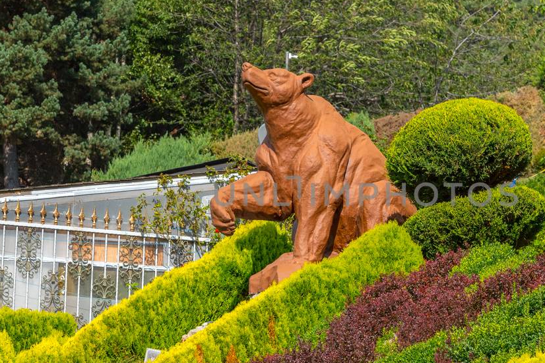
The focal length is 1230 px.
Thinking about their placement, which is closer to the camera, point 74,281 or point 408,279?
point 408,279

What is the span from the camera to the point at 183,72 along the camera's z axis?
3389cm

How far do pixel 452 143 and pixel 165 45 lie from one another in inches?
862

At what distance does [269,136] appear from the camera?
43.3 feet

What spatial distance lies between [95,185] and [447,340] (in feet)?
29.9

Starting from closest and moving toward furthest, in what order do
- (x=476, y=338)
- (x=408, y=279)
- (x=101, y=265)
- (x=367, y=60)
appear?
1. (x=476, y=338)
2. (x=408, y=279)
3. (x=101, y=265)
4. (x=367, y=60)

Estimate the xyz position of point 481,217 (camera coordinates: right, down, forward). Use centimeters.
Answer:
(220, 38, 1281)

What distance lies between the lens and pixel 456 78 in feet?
108

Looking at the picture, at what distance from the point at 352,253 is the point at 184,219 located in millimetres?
3704

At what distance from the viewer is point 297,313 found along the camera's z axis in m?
12.1

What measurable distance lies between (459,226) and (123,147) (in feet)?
69.6

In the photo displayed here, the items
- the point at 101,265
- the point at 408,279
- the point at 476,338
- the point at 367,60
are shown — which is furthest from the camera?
the point at 367,60

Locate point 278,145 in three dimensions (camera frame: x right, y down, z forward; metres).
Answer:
(0.06, -0.38, 13.03)

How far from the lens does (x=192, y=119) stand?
1322 inches

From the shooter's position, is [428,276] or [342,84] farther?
[342,84]

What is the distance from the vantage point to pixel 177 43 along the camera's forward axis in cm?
3407

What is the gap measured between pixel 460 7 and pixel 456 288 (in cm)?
2299

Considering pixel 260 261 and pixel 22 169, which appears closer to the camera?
pixel 260 261

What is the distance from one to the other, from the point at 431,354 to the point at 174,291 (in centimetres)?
392

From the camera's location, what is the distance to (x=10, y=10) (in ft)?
104

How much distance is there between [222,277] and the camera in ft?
44.6

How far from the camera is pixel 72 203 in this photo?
1833 cm

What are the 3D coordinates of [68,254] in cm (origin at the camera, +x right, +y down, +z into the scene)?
(-253, 91, 1547)
